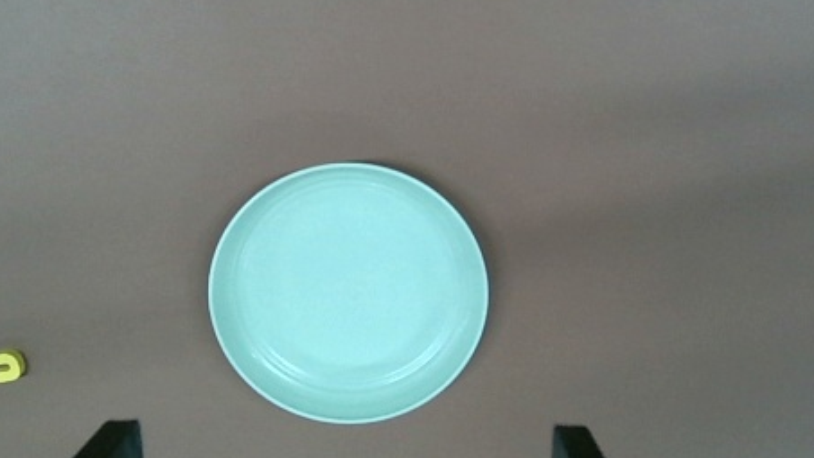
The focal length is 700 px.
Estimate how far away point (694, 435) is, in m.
0.55
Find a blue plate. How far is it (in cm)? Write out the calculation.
Position in the image: (349, 279)
Edge pixels: (209, 293), (487, 293)
Apparent span = 487 - 209 = 278 px
Physical span ≈ 19.8 cm
Depth = focal length · physical span / apparent span = 700 · 19.8 / 278 = 49.9 cm
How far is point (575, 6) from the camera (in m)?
0.47
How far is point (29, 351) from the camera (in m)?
0.53
